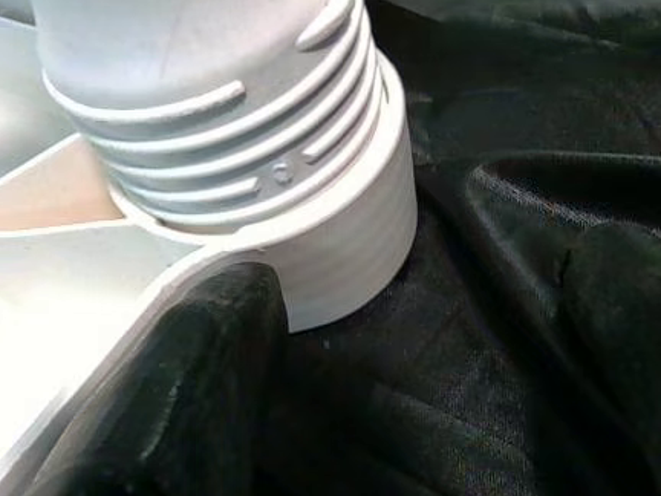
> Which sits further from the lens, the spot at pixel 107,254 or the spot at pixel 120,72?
the spot at pixel 107,254
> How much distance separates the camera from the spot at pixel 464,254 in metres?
0.123 m
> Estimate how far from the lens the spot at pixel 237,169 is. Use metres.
0.089 m
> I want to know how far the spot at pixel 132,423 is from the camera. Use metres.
0.062 m
